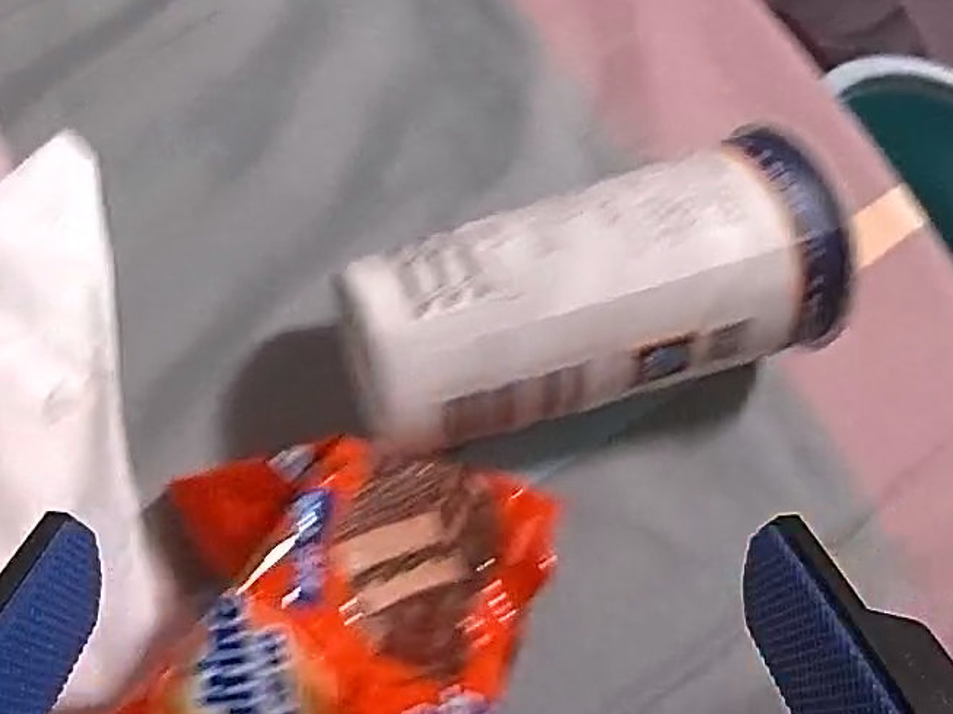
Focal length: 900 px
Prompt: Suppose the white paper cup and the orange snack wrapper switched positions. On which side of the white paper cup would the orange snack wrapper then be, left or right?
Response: right

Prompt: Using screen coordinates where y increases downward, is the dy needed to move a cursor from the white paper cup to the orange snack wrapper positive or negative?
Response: positive

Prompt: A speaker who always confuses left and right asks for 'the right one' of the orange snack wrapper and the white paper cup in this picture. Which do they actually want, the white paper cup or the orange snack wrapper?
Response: the orange snack wrapper

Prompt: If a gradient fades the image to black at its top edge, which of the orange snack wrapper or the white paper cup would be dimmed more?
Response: the white paper cup

